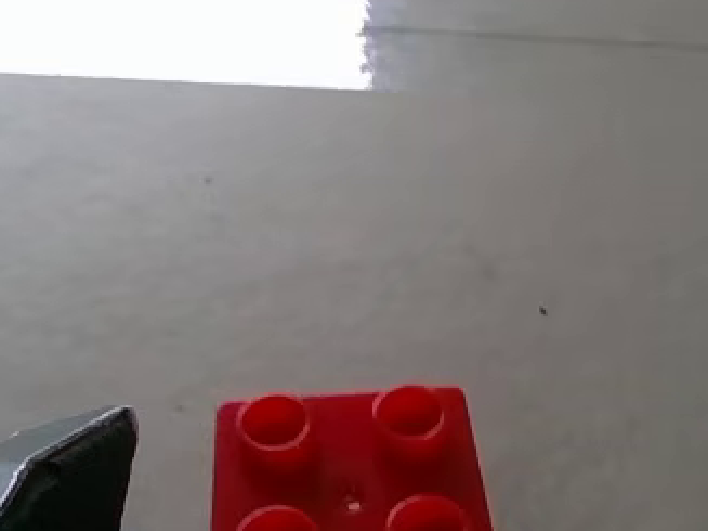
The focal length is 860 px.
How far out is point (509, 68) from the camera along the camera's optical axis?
0.237m

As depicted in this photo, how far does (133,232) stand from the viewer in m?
0.185

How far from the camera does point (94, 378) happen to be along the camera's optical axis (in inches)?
6.06

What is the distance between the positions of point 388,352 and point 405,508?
0.068m

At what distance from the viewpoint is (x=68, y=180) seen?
0.198 metres

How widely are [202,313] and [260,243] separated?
0.075ft

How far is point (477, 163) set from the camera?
204 mm

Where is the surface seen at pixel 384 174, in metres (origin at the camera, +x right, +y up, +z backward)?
(0.007, 0.021, -0.201)

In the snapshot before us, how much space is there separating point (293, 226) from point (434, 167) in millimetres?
38

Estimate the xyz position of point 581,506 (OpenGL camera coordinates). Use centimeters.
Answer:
(3.7, -3.9, -13.6)

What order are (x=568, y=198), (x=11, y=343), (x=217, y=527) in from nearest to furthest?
(x=217, y=527)
(x=11, y=343)
(x=568, y=198)

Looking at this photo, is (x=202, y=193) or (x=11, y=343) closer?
(x=11, y=343)

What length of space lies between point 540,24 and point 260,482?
19.2cm

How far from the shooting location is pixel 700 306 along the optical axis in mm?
169

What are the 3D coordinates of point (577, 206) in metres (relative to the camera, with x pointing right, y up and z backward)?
(0.049, 0.013, -0.192)

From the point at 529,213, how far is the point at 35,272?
105 millimetres

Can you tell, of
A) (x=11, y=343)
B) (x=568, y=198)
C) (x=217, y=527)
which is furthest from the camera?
(x=568, y=198)

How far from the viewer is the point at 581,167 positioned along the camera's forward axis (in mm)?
204

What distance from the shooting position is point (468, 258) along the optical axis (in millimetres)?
179

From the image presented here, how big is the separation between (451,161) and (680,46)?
90 mm

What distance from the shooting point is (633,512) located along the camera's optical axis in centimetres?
13.6

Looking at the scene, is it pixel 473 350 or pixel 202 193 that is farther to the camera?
pixel 202 193

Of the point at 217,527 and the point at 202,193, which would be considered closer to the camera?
the point at 217,527
